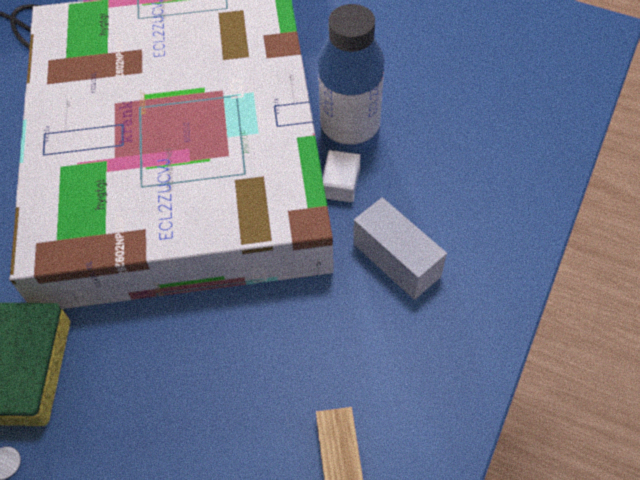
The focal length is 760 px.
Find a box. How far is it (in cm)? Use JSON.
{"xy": [165, 152], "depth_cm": 51.6}
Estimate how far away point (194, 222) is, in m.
0.486
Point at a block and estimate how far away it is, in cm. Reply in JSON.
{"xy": [398, 248], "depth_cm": 49.1}
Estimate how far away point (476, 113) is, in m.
0.589
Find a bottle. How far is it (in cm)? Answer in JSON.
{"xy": [351, 81], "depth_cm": 50.2}
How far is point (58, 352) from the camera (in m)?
0.481
